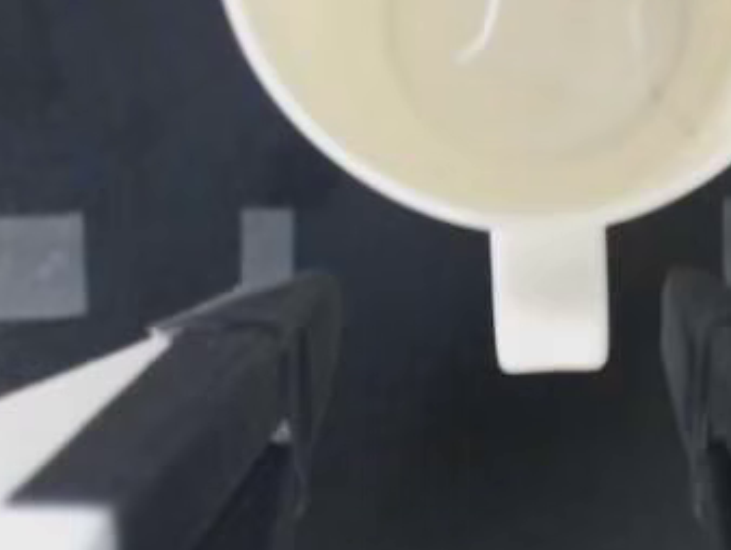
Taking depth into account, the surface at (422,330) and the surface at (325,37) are 71 millimeters apart.
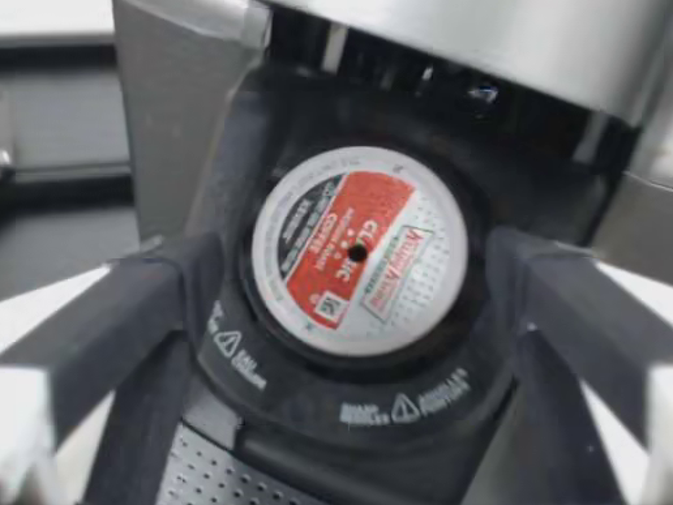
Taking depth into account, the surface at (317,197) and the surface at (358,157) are 13 millimeters apart.
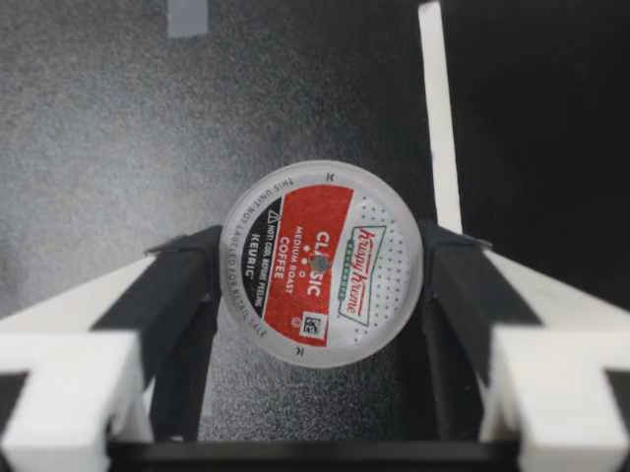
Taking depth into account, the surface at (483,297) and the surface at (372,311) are 41 millimeters apart.
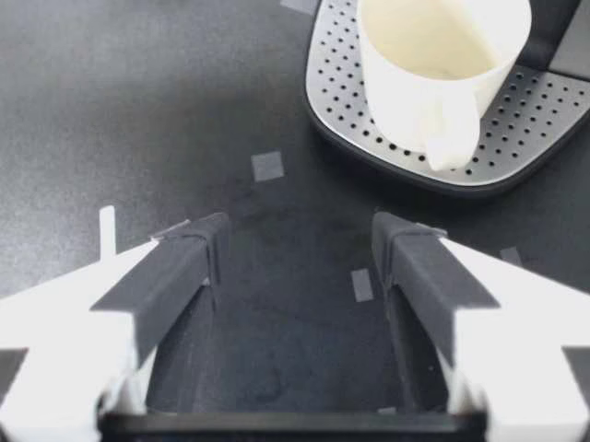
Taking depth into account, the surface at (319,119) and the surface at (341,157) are 38 millimeters apart.
